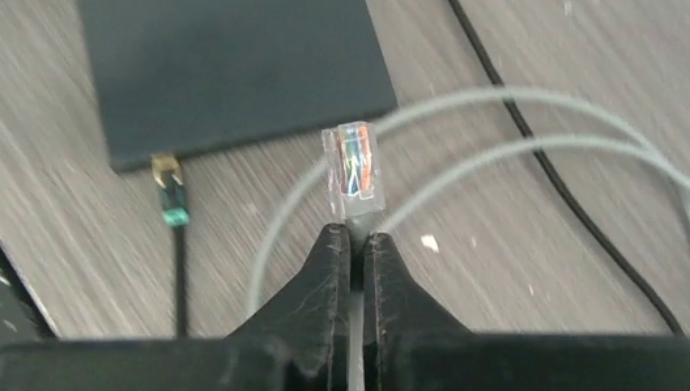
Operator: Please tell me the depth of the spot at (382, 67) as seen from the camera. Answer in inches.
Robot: Roughly 12.7 inches
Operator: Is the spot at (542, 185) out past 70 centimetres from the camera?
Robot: No
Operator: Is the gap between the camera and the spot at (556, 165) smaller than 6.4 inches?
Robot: No
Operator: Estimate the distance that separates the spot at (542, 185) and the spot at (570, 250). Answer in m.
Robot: Roughly 0.044 metres
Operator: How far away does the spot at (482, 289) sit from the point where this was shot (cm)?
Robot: Roughly 33.1 centimetres
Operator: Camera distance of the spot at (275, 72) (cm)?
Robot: Roughly 31.2 centimetres
